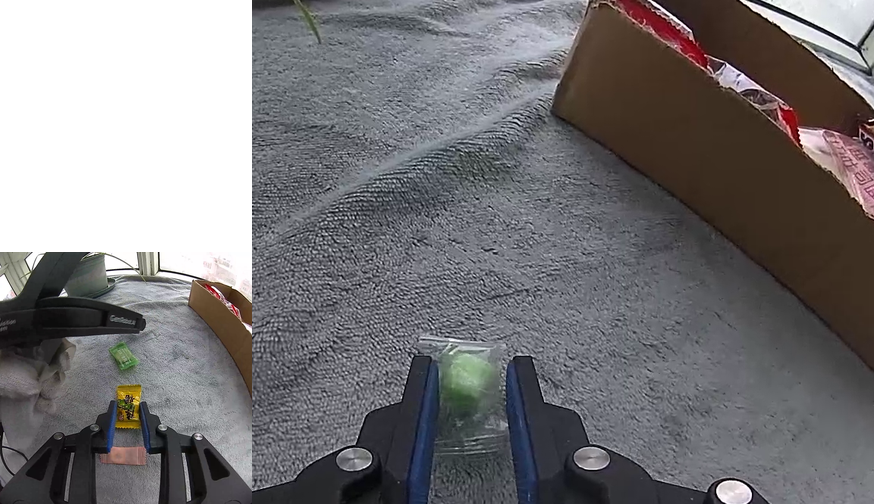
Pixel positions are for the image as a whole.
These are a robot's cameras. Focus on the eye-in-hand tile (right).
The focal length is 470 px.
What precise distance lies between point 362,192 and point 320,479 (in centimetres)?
10.8

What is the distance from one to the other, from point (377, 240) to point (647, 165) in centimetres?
12.4

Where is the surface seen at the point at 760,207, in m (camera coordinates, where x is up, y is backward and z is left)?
(0.019, -0.189, -0.087)

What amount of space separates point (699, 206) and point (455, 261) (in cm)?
11.6

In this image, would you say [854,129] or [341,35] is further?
[854,129]

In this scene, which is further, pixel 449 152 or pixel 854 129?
pixel 854 129

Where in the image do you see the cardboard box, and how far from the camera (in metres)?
(747, 187), 0.187 metres

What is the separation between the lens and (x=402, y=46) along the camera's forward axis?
0.686ft

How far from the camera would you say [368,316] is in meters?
0.129

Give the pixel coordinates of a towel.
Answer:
[299, 172]

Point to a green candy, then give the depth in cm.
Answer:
[470,391], 11.9 cm

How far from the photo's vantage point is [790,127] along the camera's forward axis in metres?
0.184

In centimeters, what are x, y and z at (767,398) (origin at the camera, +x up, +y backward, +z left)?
(-5.8, -16.9, -8.5)

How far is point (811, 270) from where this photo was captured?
0.194 m

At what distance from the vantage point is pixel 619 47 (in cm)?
17.5

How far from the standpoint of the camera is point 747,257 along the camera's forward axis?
21.1 centimetres

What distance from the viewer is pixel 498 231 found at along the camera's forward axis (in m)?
0.165

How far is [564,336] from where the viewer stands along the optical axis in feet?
0.494

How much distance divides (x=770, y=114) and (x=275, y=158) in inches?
8.24

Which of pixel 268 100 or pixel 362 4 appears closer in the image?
pixel 268 100
